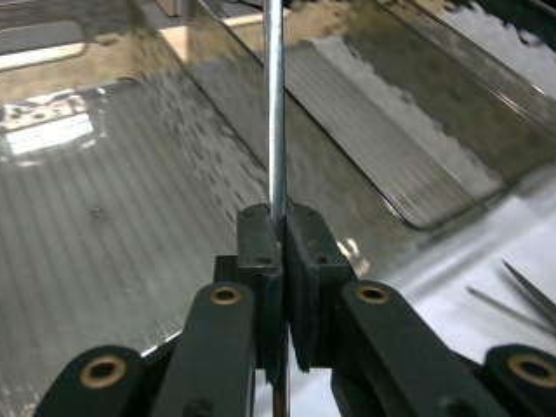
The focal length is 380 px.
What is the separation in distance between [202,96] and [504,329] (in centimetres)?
24.2

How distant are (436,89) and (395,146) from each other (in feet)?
0.18

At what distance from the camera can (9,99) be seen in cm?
27.2

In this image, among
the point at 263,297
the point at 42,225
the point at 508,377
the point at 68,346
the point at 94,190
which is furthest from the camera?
the point at 94,190

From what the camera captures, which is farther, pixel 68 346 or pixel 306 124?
pixel 306 124

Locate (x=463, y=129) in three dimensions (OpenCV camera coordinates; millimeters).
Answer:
(145, -62, 310)

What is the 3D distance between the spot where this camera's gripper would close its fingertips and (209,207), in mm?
152

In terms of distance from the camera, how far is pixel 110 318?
0.20m

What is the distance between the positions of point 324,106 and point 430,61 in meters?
0.09

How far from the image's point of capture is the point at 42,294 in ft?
0.65

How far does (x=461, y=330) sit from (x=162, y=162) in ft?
0.76

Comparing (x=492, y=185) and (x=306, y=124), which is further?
(x=492, y=185)

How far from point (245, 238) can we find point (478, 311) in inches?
9.01

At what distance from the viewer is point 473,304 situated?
0.26 meters

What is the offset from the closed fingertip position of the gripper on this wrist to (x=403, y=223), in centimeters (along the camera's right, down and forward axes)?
(6.1, 0.0, 7.6)

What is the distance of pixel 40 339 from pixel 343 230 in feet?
0.58

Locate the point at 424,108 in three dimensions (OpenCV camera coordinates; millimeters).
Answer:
(124, -85, 331)

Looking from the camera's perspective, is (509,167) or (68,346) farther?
(509,167)

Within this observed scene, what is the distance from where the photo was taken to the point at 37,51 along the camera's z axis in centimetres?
26.2

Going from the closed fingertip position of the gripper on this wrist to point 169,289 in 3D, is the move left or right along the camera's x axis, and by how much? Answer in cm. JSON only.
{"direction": "left", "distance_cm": 6.4}

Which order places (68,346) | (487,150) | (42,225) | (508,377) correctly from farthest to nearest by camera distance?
(487,150) > (42,225) > (68,346) > (508,377)

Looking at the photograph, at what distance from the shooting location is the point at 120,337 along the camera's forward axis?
0.20 metres

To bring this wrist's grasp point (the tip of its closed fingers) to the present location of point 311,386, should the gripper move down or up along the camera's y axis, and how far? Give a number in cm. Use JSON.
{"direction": "down", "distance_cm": 8.9}

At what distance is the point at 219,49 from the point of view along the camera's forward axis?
282 mm

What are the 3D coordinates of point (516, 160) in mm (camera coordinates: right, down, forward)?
(170, -34, 284)

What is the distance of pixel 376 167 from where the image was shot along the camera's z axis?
320 millimetres

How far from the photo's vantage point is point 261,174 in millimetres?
195
